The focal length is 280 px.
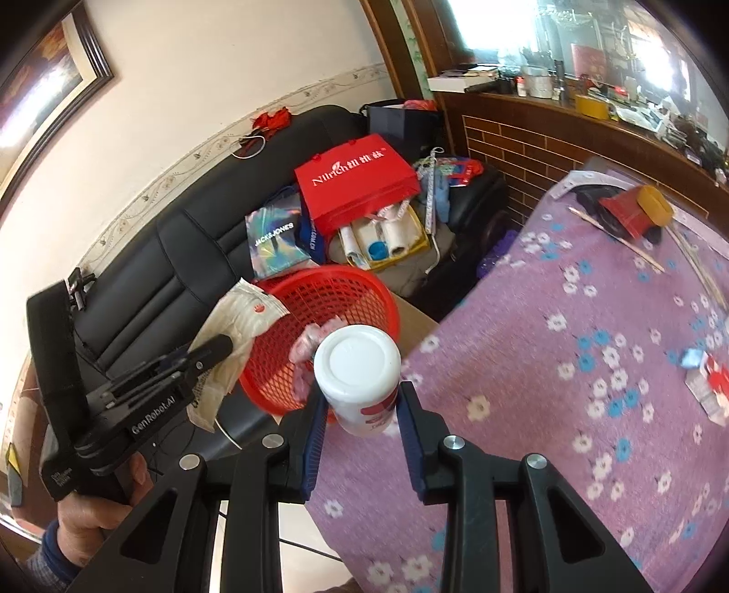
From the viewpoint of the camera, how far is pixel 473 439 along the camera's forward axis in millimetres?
226

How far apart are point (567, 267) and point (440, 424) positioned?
0.333 meters

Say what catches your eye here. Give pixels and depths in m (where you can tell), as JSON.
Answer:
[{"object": "small red-and-white carton", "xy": [710, 387]}, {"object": "white bottle", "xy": [358, 370], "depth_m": 0.096}]

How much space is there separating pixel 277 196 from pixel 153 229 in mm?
534

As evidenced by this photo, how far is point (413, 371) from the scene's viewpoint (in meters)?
0.285

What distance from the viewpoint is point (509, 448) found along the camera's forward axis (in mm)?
208

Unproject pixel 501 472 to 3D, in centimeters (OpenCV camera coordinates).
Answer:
(4.3, 4.7, 6.7)

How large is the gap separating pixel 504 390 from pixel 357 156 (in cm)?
88.6

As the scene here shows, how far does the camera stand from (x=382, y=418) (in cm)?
11.1

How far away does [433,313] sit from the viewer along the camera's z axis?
899mm

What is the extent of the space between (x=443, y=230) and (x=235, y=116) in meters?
1.036

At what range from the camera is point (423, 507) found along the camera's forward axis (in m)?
0.199

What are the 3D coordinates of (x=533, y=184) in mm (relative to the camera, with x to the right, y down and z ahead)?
(624, -469, 783)

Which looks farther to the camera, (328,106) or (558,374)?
(328,106)

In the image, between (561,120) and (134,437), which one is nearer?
(134,437)

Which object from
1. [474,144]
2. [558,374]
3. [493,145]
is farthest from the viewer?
[474,144]

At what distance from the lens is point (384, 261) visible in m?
0.786

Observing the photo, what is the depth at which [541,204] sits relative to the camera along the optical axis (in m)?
0.406
